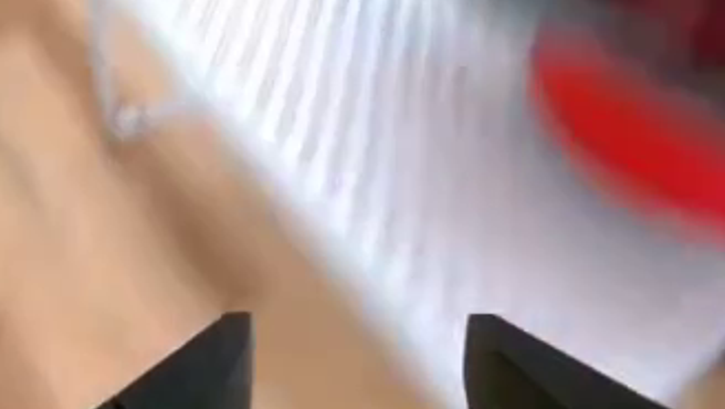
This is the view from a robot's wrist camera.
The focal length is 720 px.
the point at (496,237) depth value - 10.5 in
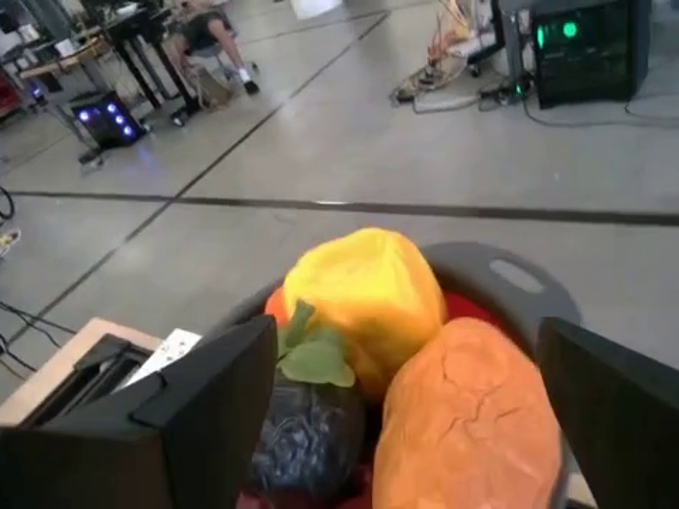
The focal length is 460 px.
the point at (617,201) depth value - 65.7 in
